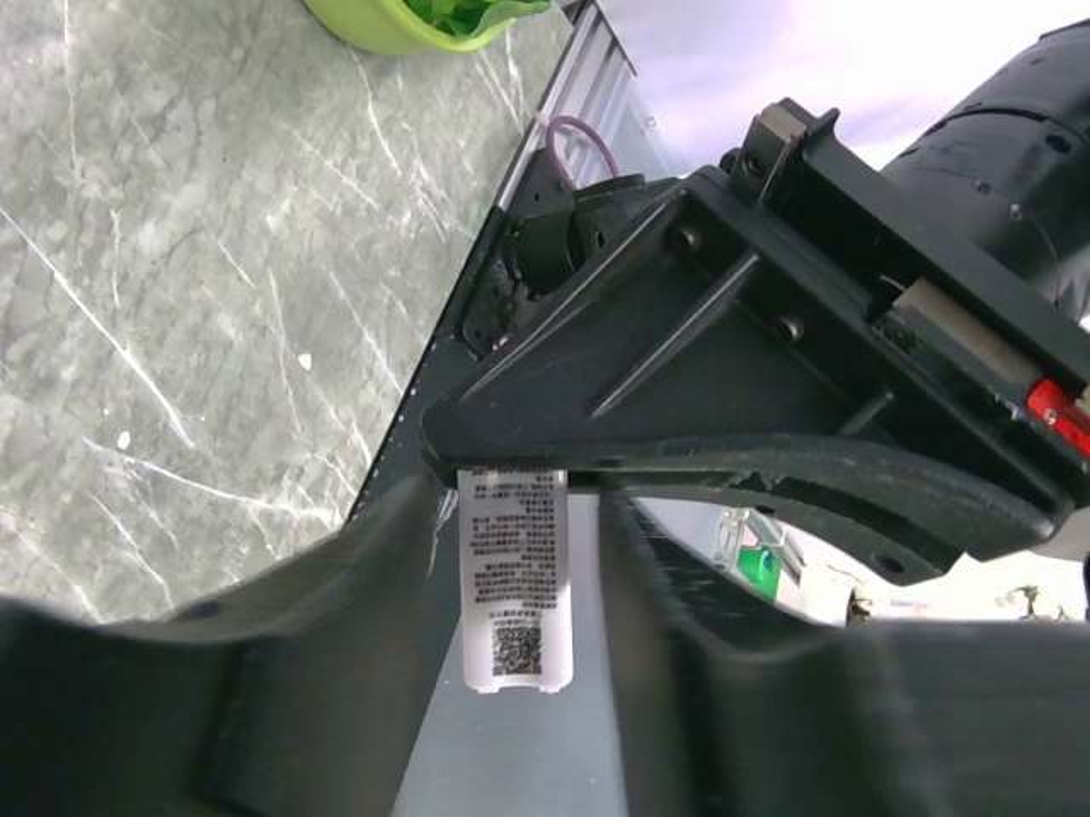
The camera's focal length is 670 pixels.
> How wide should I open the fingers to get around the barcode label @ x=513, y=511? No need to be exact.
23 millimeters
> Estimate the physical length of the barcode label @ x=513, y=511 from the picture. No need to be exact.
47 millimeters
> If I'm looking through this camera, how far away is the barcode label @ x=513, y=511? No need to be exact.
144 millimeters
